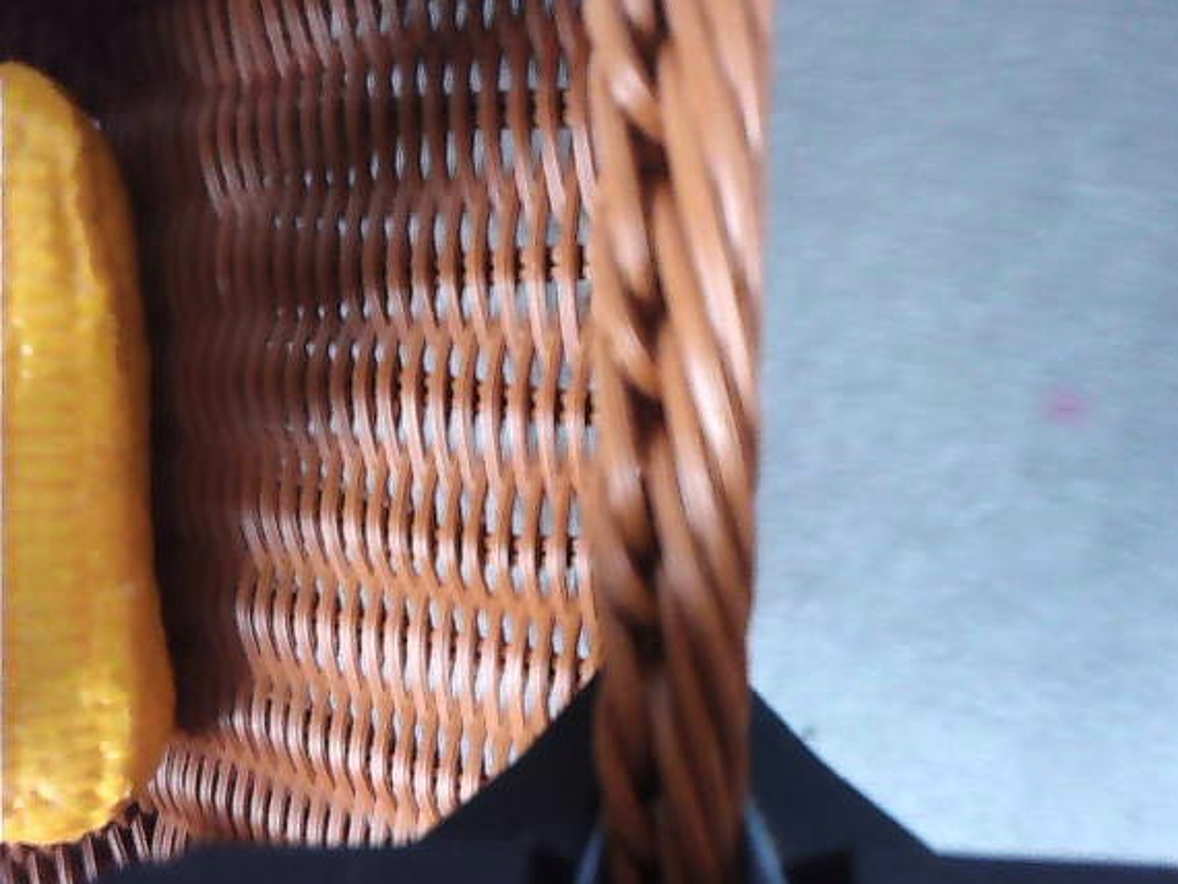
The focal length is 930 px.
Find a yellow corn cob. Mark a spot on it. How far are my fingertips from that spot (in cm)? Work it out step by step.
Where the fingertips would meet: pixel (676, 670), depth ≈ 13.4 cm
Yellow corn cob: pixel (85, 670), depth ≈ 18.7 cm
Forward = object depth - fingertip depth = 18.7 - 13.4 = 5.3 cm
Right of the fingertips ≈ -11.8 cm
Down from the fingertips ≈ 1.0 cm
Straight-line distance = sqrt(forward^2 + right^2 + down^2) = sqrt(5.3^2 + (-11.8)^2 + 1.0^2) = 13.0 cm
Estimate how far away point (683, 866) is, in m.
0.087
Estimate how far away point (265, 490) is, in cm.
19.3
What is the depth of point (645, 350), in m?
0.082
